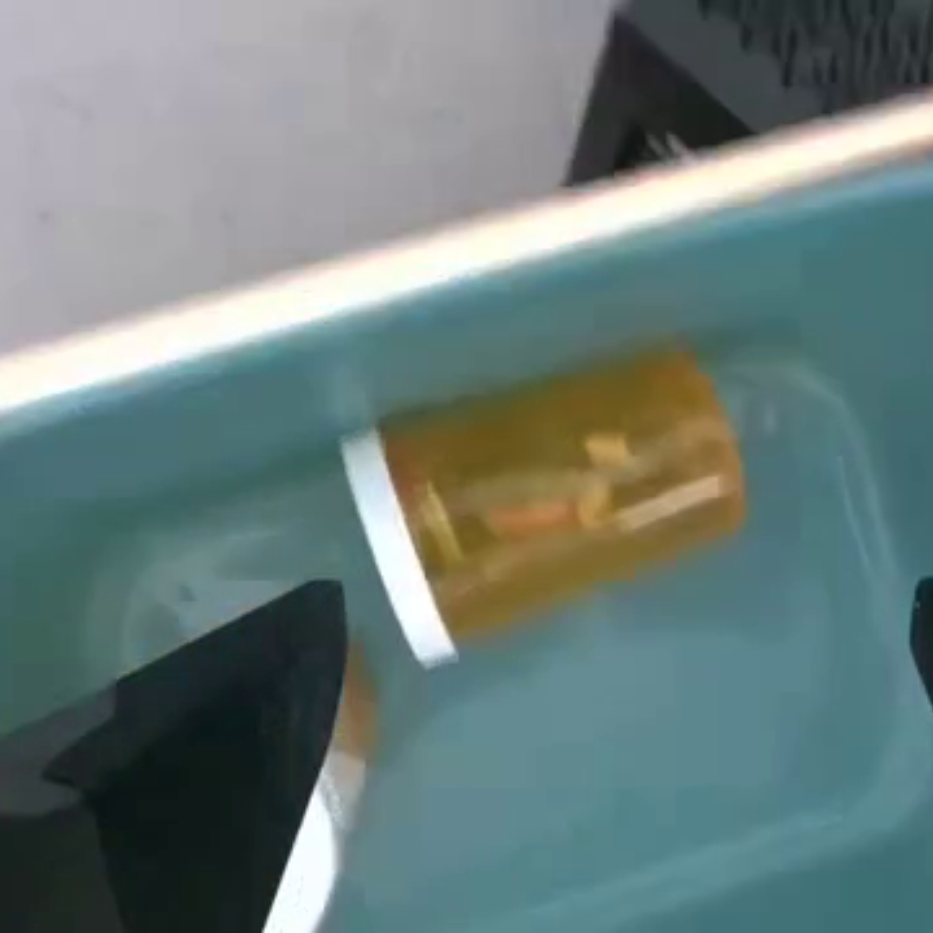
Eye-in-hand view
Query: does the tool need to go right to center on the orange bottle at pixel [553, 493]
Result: no
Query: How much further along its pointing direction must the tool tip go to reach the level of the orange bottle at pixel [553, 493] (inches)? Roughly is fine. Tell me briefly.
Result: 2 inches.
